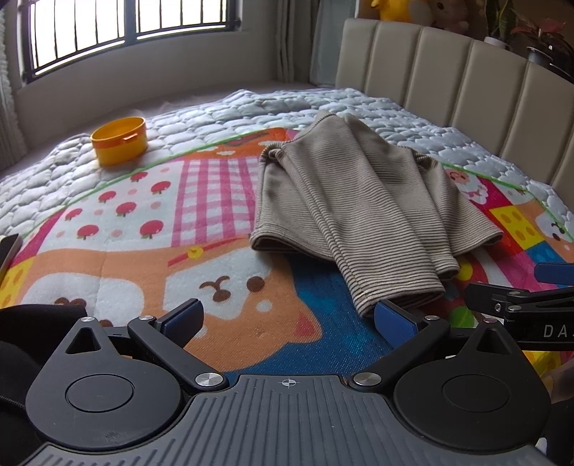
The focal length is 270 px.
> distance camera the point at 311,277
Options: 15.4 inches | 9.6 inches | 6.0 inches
9.6 inches
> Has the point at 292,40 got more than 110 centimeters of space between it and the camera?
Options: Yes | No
Yes
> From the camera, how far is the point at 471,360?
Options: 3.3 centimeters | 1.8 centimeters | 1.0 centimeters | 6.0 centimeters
6.0 centimeters
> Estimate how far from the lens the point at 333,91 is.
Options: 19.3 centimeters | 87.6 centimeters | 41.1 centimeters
87.6 centimeters
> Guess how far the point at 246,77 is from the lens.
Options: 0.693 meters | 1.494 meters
1.494 meters
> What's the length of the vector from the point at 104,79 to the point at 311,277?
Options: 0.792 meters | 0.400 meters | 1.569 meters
1.569 meters
